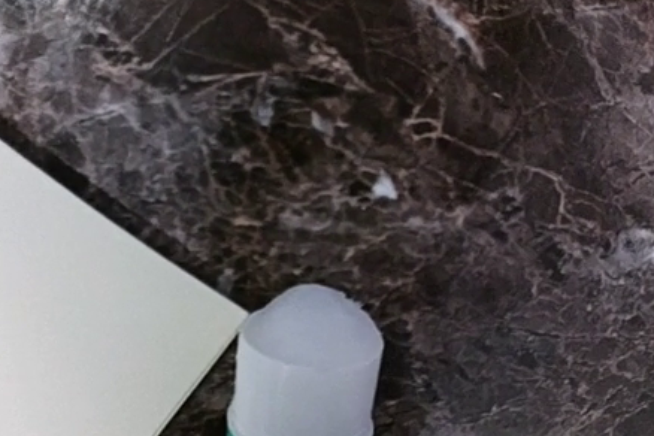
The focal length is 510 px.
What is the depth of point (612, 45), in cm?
7.6
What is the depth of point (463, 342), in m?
0.089
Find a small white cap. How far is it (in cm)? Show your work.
Pixel: (308, 348)
Opposite edges: (236, 366), (377, 382)
Apparent span = sqrt((377 - 236)^2 + (382 - 366)^2) = 142 px
Actual span ≈ 2.0 cm
Depth = focal length * actual span / apparent span = 510 * 2.0 / 142 = 7.2 cm
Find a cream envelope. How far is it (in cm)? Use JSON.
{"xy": [20, 347], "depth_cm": 8.4}
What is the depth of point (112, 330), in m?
0.084
